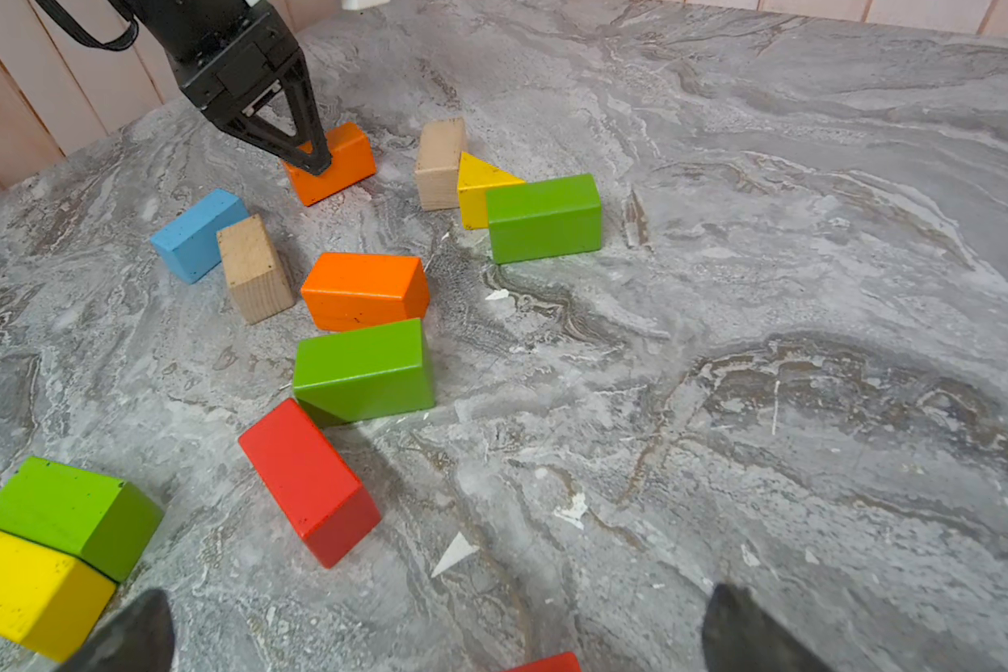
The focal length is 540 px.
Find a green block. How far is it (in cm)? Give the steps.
Position in the image: (77, 510)
Edges: (8, 483), (147, 543)
Size in the image = √((147 - 8)² + (543 - 483)²) = 151 px
True size ≈ 6.5 cm
Distance from the camera = focal length × true size / size in the image = 540 × 6.5 / 151 = 23.2 cm
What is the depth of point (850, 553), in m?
0.18
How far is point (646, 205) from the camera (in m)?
0.32
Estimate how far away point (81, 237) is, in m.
0.43
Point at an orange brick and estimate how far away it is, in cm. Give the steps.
Position in the image: (363, 288)
Edges: (300, 291), (428, 291)
Size in the image = 428 - 300 = 128 px
True size ≈ 6.7 cm
Distance from the camera = focal length × true size / size in the image = 540 × 6.7 / 128 = 28.3 cm
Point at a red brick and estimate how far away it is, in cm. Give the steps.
Position in the image: (320, 493)
Edges: (260, 421), (357, 543)
Size in the image = √((357 - 260)² + (543 - 421)²) = 156 px
True size ≈ 6.3 cm
Distance from the camera = focal length × true size / size in the image = 540 × 6.3 / 156 = 21.8 cm
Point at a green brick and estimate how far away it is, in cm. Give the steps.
Position in the image: (363, 372)
Edges: (293, 387), (428, 362)
Size in the image = √((428 - 293)² + (387 - 362)²) = 137 px
True size ≈ 6.1 cm
Distance from the camera = focal length × true size / size in the image = 540 × 6.1 / 137 = 24.0 cm
